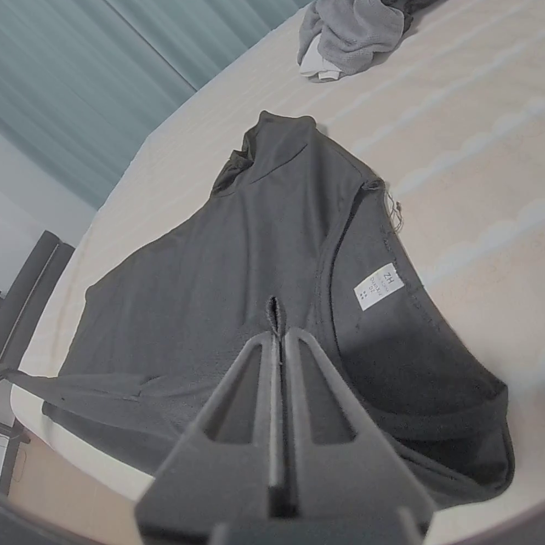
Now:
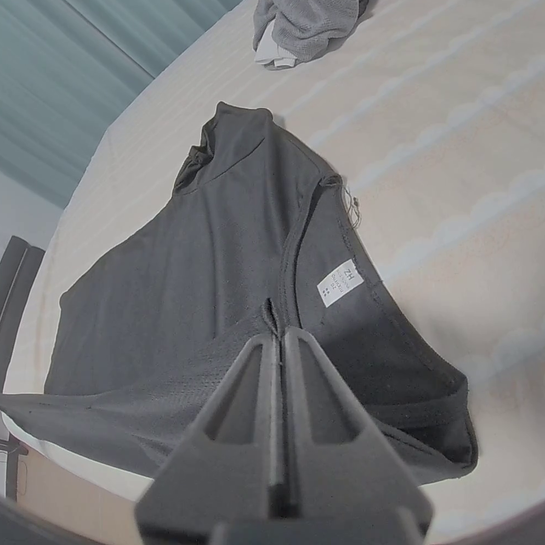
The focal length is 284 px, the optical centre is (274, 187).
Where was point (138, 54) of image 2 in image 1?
[181, 66]
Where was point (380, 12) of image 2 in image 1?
[424, 28]
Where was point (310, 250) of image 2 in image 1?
[349, 253]
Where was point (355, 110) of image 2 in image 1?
[399, 119]
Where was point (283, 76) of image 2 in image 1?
[326, 88]
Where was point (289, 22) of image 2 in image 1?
[335, 35]
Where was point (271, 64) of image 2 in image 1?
[315, 76]
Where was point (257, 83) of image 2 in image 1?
[300, 94]
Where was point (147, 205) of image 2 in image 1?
[183, 206]
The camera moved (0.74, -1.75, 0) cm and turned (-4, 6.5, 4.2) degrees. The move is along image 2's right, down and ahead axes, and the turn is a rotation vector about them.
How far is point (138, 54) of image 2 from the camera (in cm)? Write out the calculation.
Match in image 1: (181, 66)
Lens distortion: too large to triangulate
Depth ≈ 147.4 cm
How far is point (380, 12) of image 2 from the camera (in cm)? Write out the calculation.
Match in image 1: (424, 28)
Lens distortion: too large to triangulate
Depth ≈ 34.6 cm
